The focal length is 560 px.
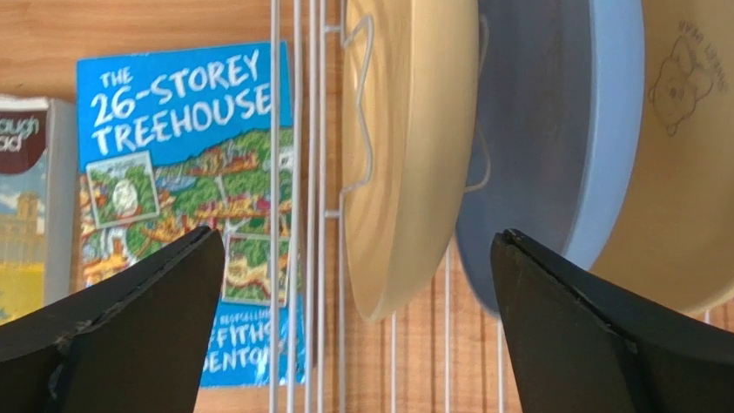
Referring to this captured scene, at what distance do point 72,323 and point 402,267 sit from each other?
12.1cm

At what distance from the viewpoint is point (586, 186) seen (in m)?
0.16

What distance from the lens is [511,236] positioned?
13.1cm

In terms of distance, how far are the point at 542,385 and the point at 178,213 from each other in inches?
10.27

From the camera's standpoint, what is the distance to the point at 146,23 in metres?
0.35

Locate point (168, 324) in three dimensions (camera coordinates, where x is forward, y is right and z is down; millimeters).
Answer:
(108, -38, 23)

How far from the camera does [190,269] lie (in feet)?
0.40

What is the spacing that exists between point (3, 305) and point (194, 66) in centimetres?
17.7

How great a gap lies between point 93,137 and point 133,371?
27.3 centimetres

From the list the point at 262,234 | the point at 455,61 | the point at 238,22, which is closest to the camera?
the point at 455,61

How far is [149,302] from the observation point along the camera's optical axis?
98 millimetres

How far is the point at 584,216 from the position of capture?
16.1cm

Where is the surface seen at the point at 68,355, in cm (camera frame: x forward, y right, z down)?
(7.2, -3.8, 1.9)

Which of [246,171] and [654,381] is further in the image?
[246,171]

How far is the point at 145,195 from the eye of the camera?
0.33 metres

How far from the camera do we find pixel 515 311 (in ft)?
0.41

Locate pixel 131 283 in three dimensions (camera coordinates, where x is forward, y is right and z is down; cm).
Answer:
(10.1, -4.2, 1.4)

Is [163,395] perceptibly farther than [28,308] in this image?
No

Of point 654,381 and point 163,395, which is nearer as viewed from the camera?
point 654,381

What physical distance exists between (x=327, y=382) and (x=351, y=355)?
21 mm

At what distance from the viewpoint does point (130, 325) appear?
0.09 m

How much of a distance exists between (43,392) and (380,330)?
29.1cm

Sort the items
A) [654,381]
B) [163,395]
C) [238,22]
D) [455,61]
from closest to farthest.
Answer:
[654,381] → [163,395] → [455,61] → [238,22]
